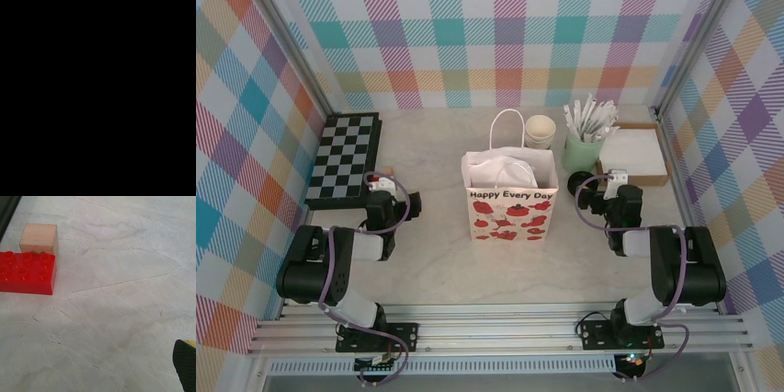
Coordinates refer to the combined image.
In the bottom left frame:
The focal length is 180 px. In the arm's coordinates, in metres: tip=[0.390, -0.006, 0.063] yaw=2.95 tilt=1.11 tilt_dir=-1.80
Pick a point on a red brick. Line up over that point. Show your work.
Red brick: at (16, 272)
Going straight down, the gripper lands at: (79, 369)
Error right in the picture ≈ -0.053 m
Error up in the picture ≈ 0.069 m
Picture right, in the arm's axes = (cos(yaw), sin(yaw)) = (cos(2.95), sin(2.95)) = (-0.982, 0.190)
Picture up, in the arm's axes = (-sin(yaw), cos(yaw)) = (-0.190, -0.982)
Move = error right × picture right + error up × picture up = -0.053 × (-0.982, 0.190) + 0.069 × (-0.190, -0.982) = (0.039, -0.078) m
Goal = tip + move = (0.390, -0.006) + (0.039, -0.078) = (0.429, -0.084) m
Length of the move = √(0.039² + (-0.078)²) = 0.087 m
Already lined up (within 0.02 m)? 0.087 ≥ 0.02, so no
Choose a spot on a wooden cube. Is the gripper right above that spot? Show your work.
Wooden cube: at (38, 239)
Going straight down, the gripper lands at: (79, 369)
Error right in the picture ≈ -0.038 m
Error up in the picture ≈ 0.098 m
Picture right, in the arm's axes = (cos(yaw), sin(yaw)) = (cos(2.95), sin(2.95)) = (-0.982, 0.190)
Picture up, in the arm's axes = (-sin(yaw), cos(yaw)) = (-0.190, -0.982)
Move = error right × picture right + error up × picture up = -0.038 × (-0.982, 0.190) + 0.098 × (-0.190, -0.982) = (0.019, -0.103) m
Goal = tip + move = (0.390, -0.006) + (0.019, -0.103) = (0.409, -0.109) m
Length of the move = √(0.019² + (-0.103)²) = 0.105 m
Lined up (within 0.02 m)? 0.105 ≥ 0.02, so no
